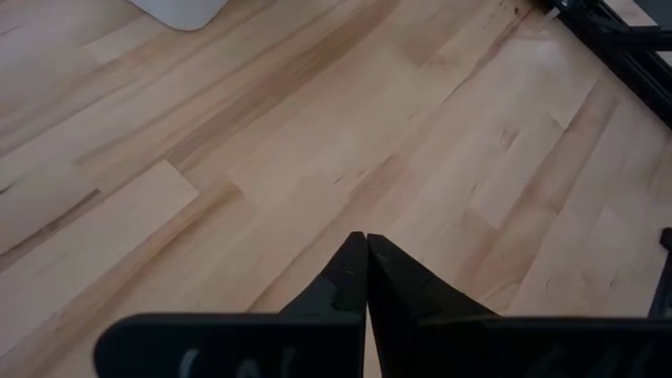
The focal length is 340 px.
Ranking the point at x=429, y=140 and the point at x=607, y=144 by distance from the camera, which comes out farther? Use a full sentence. Comparing the point at x=607, y=144 and the point at x=429, y=140, the more distant object is the point at x=607, y=144.
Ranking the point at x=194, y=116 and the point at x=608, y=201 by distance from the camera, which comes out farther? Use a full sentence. Comparing the point at x=608, y=201 and the point at x=194, y=116, the more distant object is the point at x=608, y=201.
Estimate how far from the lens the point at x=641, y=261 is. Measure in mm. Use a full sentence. The point at x=641, y=261 has a depth from the camera of 404 millimeters.
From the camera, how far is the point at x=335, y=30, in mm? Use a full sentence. The point at x=335, y=30 is at a depth of 369 millimeters.
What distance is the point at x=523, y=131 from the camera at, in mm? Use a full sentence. Looking through the camera, the point at x=523, y=131 is about 409 millimeters away.
